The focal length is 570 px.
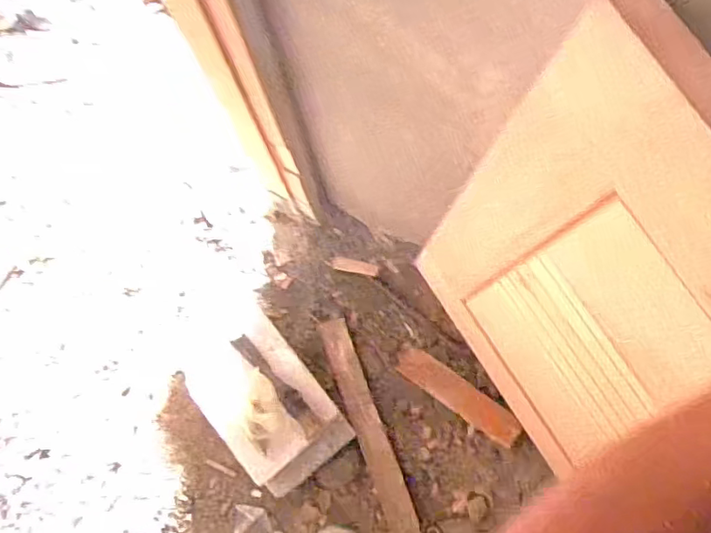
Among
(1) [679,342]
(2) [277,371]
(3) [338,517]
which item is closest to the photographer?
(1) [679,342]

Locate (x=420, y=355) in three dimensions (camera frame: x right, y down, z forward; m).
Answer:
(0.136, 0.186, 1.199)

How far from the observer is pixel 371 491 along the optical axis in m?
1.159

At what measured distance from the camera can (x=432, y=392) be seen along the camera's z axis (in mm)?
1184

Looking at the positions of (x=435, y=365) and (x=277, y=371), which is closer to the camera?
(x=277, y=371)

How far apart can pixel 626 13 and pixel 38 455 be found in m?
1.166

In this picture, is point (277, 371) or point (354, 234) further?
point (354, 234)

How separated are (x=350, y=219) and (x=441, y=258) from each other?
26.5 centimetres

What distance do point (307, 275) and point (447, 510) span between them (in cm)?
55.7

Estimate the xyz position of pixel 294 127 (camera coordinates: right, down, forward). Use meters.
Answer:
(-0.093, -0.213, 0.873)

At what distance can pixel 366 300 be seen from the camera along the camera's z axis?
1.222 m

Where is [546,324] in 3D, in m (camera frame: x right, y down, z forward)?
(0.260, 0.079, 0.778)

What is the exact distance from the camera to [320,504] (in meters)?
1.150

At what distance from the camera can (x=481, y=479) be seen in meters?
1.158

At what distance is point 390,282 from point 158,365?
536 mm

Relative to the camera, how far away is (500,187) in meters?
0.670

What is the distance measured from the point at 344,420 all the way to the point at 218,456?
28.1 centimetres

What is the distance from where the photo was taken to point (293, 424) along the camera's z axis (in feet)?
3.483

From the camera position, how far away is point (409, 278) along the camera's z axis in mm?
1230

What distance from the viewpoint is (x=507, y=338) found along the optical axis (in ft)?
3.051

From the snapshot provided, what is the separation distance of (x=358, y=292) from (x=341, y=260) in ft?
0.268

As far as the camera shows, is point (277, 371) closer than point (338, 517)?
Yes

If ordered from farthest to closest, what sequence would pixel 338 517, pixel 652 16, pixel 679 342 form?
pixel 338 517 → pixel 679 342 → pixel 652 16
